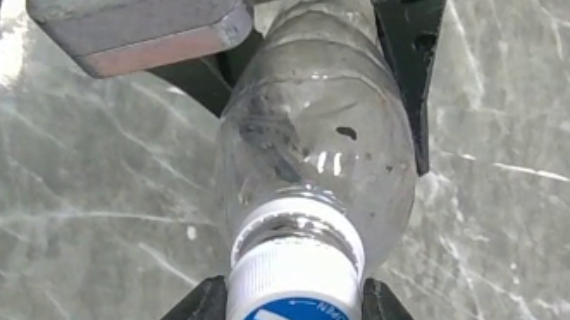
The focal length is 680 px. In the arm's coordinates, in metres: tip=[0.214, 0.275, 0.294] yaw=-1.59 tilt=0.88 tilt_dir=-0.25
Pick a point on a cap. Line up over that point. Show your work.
Cap: at (295, 286)
Going straight down, the gripper lands at: (293, 296)
Offset right in the image ≈ -0.003 m
Offset up in the image ≈ 0.005 m
Image right, in the arm's axes = (cos(yaw), sin(yaw)) = (cos(-1.59), sin(-1.59)) = (-0.019, -1.000)
Image up, in the arm's axes = (-sin(yaw), cos(yaw)) = (1.000, -0.019)
Move = offset right × image right + offset up × image up = -0.003 × (-0.019, -1.000) + 0.005 × (1.000, -0.019) = (0.005, 0.003) m
New position = tip + move = (0.214, 0.275) + (0.005, 0.003) = (0.219, 0.278) m
Distance to move = √(0.005² + 0.003²) = 0.006 m
Lined up before the move (within 0.02 m)? 0.006 < 0.02, so yes
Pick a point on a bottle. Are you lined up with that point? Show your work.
Bottle: at (314, 140)
Going straight down, the gripper lands at: (293, 296)
Offset right in the image ≈ 0.010 m
Offset up in the image ≈ 0.037 m
Image right, in the arm's axes = (cos(yaw), sin(yaw)) = (cos(-1.59), sin(-1.59)) = (-0.019, -1.000)
Image up, in the arm's axes = (-sin(yaw), cos(yaw)) = (1.000, -0.019)
Move = offset right × image right + offset up × image up = 0.010 × (-0.019, -1.000) + 0.037 × (1.000, -0.019) = (0.037, -0.011) m
New position = tip + move = (0.214, 0.275) + (0.037, -0.011) = (0.251, 0.264) m
Distance to move = √(0.037² + (-0.011)²) = 0.039 m
Lined up (within 0.02 m)? 0.039 ≥ 0.02, so no
